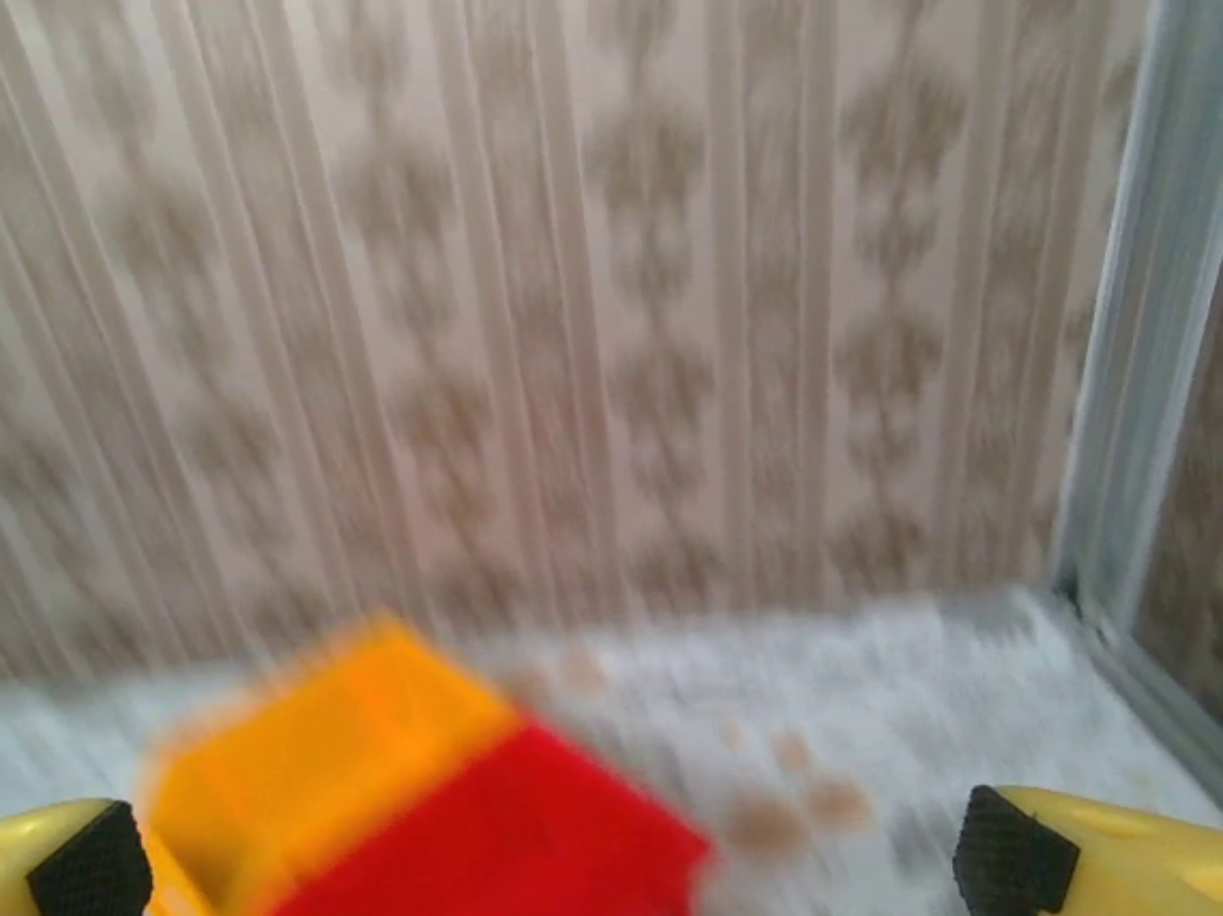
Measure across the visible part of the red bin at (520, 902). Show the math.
Physical span ~ 15.3 cm
Edges: (318, 877), (694, 877)
Span in the image = 694 - 318 = 376 px
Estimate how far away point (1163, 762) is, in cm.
42.1
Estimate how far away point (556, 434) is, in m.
0.542
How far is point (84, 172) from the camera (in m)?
0.468
